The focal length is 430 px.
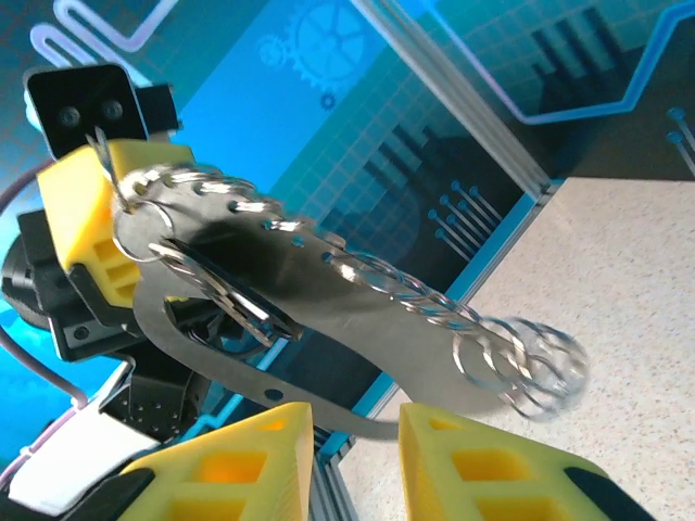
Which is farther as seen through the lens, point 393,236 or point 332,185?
point 393,236

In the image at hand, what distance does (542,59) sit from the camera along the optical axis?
0.59 m

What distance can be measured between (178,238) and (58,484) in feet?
1.26

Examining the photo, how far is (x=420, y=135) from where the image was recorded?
2.651 feet

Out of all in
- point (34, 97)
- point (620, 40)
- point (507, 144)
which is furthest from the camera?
point (507, 144)

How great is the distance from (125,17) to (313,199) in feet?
1.31

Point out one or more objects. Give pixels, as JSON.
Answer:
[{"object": "keyring", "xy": [293, 291]}, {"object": "silvery chain", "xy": [364, 277]}]

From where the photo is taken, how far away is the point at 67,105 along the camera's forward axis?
0.19 meters

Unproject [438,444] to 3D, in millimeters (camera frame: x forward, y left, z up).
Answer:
(70, -15, -30)

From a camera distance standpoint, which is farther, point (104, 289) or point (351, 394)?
point (351, 394)

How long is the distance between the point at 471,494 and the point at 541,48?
66.8 cm

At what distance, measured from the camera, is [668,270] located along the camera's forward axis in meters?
0.54

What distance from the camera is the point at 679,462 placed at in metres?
0.41

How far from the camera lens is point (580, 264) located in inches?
25.72

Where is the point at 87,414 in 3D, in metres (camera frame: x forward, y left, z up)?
(0.333, 0.207, -0.118)

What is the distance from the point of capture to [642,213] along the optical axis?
622mm

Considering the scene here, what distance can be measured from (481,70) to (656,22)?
11.82 inches

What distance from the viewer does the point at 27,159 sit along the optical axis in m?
0.64
